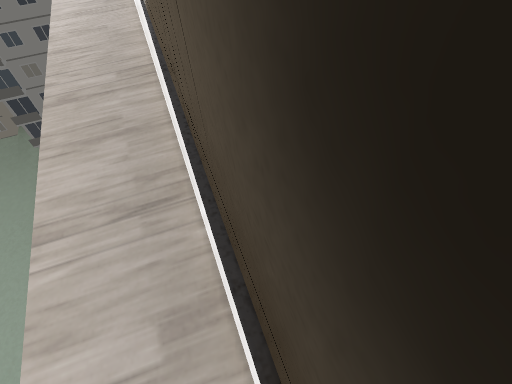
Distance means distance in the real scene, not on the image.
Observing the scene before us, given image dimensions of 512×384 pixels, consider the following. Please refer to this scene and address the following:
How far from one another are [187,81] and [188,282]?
1.103 m

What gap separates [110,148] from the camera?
2.595 m

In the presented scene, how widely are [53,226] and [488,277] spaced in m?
2.480

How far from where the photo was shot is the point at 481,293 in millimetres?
162

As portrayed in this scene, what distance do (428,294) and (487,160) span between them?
0.105 meters

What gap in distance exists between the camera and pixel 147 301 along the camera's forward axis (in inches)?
71.21

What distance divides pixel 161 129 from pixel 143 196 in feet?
2.322

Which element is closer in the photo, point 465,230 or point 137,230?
point 465,230

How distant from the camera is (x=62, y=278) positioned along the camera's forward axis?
1917 mm

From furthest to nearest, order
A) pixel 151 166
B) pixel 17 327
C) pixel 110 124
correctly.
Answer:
pixel 17 327 → pixel 110 124 → pixel 151 166

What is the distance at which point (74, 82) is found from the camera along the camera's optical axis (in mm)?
3210

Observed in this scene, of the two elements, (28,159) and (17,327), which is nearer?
(17,327)

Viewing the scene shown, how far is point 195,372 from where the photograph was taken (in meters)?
1.580

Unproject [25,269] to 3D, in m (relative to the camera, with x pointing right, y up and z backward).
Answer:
(-21.168, -7.117, -29.651)

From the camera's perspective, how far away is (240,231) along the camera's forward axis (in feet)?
4.018

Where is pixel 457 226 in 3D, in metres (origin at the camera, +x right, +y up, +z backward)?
(0.102, -0.018, -0.164)

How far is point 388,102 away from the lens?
186 millimetres

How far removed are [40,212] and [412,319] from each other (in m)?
2.558

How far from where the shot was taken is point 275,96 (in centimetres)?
37.2

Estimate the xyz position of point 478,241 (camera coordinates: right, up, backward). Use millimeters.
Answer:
(106, -24, -154)

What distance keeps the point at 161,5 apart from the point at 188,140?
1134 mm

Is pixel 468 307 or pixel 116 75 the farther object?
pixel 116 75

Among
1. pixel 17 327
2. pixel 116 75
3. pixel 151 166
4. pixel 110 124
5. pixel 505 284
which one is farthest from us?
pixel 17 327
